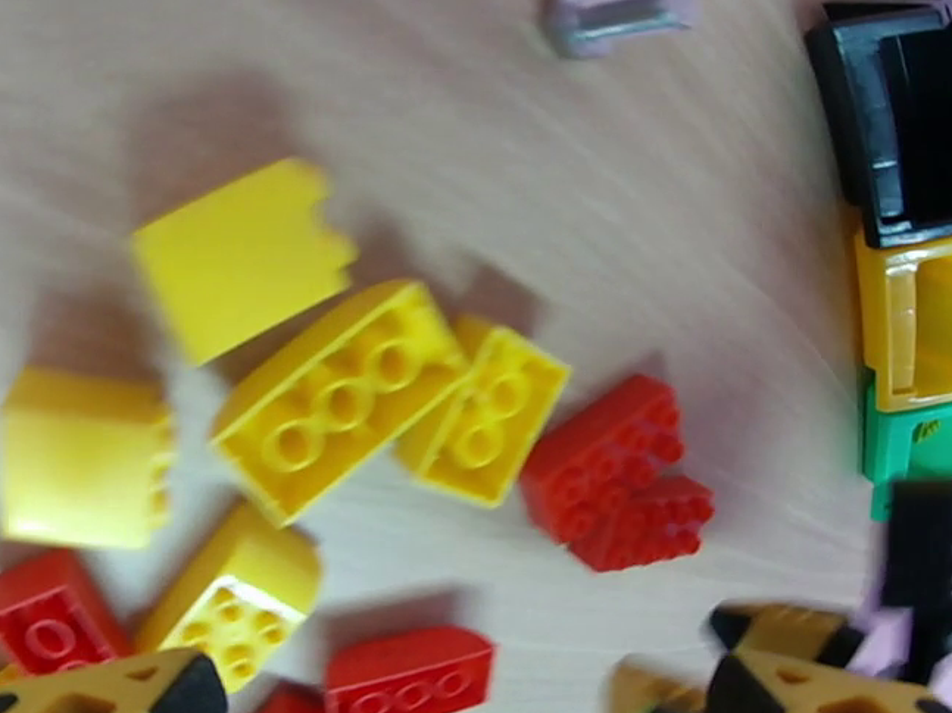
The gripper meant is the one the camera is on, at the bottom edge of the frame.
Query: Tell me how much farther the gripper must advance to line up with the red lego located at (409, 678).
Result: ~71mm
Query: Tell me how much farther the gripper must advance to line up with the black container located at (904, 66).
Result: ~295mm
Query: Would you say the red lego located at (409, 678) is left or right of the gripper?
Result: left
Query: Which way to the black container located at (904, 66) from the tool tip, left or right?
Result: right
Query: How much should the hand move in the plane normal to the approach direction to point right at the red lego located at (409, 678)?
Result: 19mm to the left, 96mm down
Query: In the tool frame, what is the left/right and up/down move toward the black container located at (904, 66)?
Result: 303mm to the right, 149mm up
